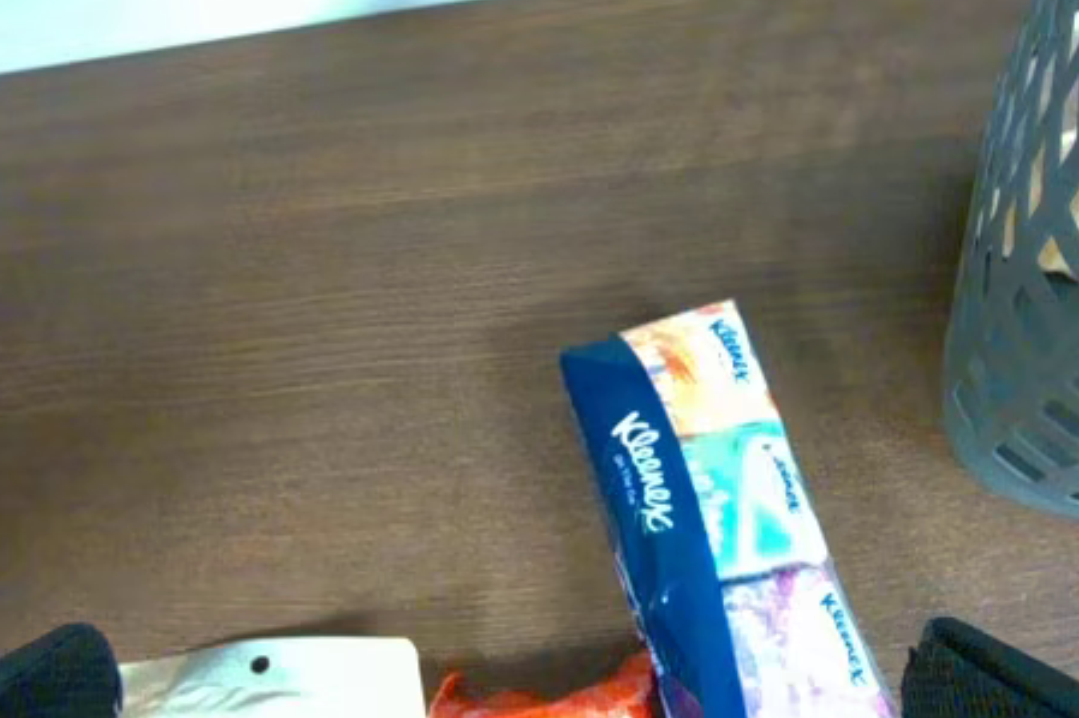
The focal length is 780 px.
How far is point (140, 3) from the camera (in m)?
0.47
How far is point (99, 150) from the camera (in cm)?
46.6
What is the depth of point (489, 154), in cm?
42.4
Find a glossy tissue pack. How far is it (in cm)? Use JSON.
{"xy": [779, 709], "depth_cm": 24.2}
